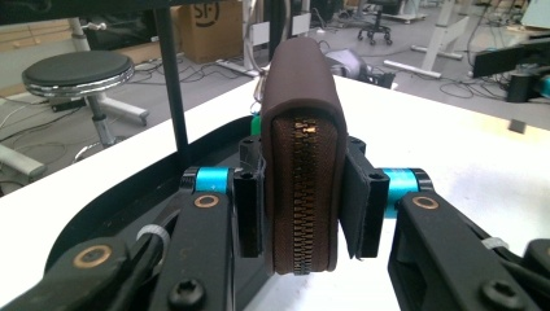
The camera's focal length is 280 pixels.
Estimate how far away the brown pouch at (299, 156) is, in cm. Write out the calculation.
Physical size ≈ 2.4 cm
Endpoints: (263, 156), (344, 156)
Apparent size = 344 - 263 = 81 px
Distance = focal length × physical size / apparent size = 280 × 2.4 / 81 = 8.3 cm
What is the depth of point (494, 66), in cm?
26.4
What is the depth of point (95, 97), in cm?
99.0
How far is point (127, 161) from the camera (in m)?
0.347
